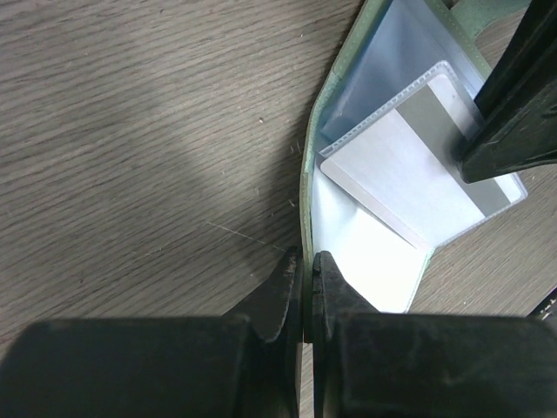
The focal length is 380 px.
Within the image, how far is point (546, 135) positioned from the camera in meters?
0.119

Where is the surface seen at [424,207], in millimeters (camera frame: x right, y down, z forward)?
(65, -1, 161)

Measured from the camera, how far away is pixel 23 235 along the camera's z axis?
0.118 m

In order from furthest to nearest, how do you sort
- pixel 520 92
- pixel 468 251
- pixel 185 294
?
pixel 468 251
pixel 185 294
pixel 520 92

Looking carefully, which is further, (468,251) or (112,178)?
(468,251)

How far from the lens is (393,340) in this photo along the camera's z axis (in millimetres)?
31

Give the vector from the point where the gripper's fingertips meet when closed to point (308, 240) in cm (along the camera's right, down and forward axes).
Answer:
(0.0, -0.7, -1.1)

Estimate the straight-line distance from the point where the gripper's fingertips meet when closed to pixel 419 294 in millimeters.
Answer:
92

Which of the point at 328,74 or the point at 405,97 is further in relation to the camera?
the point at 328,74

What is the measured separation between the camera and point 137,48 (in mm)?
119

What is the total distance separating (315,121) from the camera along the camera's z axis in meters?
0.145

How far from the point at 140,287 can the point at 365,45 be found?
4.93 inches

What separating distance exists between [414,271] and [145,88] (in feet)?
0.474

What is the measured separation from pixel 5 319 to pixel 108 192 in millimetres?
48

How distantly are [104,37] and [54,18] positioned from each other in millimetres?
12

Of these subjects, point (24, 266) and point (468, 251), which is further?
point (468, 251)

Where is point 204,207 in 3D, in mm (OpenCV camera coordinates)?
(-26, 0, 140)

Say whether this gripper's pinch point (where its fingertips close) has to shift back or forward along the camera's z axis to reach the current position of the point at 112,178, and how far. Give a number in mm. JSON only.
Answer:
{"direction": "back", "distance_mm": 25}

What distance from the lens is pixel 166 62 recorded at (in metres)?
0.124

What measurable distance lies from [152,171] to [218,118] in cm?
2.9

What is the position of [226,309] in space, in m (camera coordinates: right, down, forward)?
(-0.020, 0.040, 0.152)

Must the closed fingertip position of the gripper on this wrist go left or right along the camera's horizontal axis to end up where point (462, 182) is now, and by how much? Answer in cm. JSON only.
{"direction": "right", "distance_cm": 6.6}

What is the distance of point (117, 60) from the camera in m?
0.118

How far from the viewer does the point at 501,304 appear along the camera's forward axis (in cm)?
24.5

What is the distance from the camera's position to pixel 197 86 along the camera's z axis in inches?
5.08

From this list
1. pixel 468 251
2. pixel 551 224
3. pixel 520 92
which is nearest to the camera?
pixel 520 92
